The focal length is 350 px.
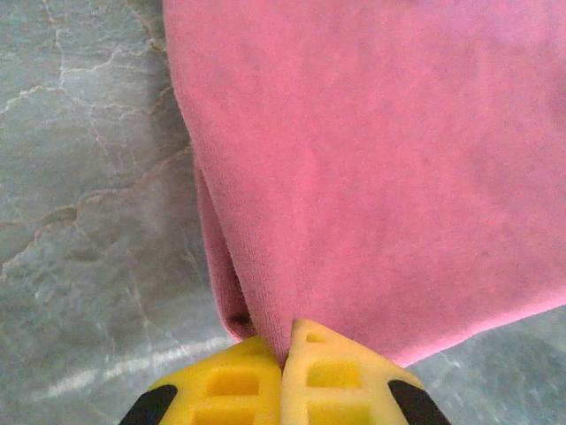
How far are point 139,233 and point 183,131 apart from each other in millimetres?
38

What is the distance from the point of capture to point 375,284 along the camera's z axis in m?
0.13

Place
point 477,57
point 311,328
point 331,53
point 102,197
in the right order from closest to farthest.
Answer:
point 311,328 < point 102,197 < point 331,53 < point 477,57

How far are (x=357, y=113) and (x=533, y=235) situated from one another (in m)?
0.11

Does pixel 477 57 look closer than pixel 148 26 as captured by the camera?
No

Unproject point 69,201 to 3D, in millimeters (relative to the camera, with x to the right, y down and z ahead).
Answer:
(-64, -4, 106)

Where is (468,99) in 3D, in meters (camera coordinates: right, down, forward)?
(0.089, -0.053, 0.162)

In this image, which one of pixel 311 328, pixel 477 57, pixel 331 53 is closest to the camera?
pixel 311 328

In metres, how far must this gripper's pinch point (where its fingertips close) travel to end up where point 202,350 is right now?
0.05

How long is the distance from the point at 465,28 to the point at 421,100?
0.144ft

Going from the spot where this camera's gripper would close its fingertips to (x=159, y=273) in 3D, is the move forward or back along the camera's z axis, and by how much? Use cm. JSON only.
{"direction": "forward", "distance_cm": 2.7}

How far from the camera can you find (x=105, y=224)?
0.365ft

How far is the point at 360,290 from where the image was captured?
0.13 meters

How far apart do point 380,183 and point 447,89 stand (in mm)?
58

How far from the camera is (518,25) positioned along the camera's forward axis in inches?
6.84

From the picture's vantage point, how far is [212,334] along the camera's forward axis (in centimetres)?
13.1

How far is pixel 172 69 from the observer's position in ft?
0.37

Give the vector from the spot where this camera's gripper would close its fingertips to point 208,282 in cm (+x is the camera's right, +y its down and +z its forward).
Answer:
(-2.7, -0.9, 3.5)

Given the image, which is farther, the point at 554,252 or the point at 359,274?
the point at 554,252

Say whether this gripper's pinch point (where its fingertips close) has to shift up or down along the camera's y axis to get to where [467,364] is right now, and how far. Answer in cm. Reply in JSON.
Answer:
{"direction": "down", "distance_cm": 5.4}

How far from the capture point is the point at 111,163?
110 mm

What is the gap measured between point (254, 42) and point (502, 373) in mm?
243

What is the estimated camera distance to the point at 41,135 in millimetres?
102

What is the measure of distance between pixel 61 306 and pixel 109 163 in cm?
4.7

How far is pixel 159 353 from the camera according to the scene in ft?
0.40

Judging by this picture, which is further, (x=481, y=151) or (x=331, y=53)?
(x=481, y=151)

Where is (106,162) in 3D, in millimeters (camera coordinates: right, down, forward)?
(-55, -16, 110)
